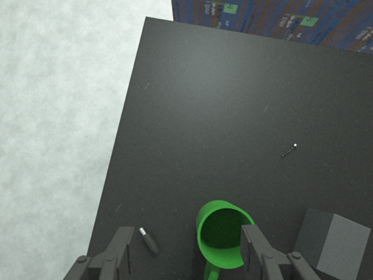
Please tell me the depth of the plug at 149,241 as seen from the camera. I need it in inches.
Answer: 13.4
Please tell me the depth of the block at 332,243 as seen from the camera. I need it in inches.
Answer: 11.2
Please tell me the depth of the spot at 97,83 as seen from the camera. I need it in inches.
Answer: 41.3
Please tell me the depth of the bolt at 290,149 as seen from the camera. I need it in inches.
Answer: 14.5
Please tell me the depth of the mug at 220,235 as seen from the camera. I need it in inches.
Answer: 13.7
